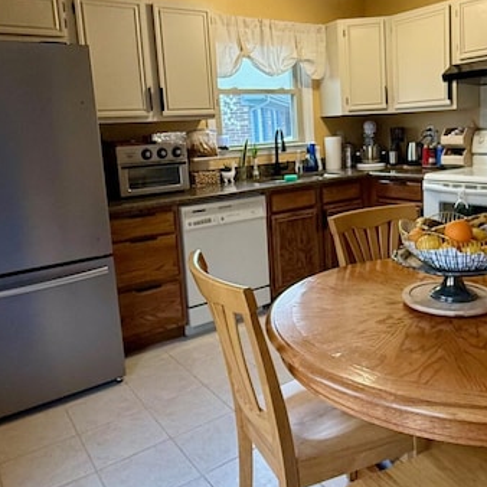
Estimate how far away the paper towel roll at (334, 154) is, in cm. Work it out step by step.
Opposite edges: (332, 135), (334, 173)
True size ≈ 33.4 cm
Size in the image = √((334 − 332)² + (173 − 135)²) = 38 px
Focal length ≈ 490 px
Depth = focal length × true size / size in the image = 490 × 33.4 / 38 = 430.7 cm
